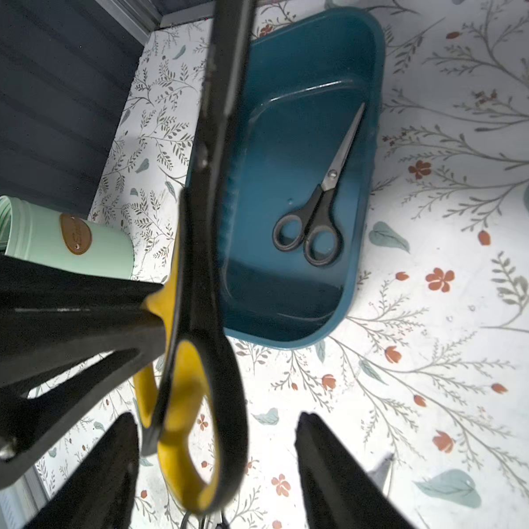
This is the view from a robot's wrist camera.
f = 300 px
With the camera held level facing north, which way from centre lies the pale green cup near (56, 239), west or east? west
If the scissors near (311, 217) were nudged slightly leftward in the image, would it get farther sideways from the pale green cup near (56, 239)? no
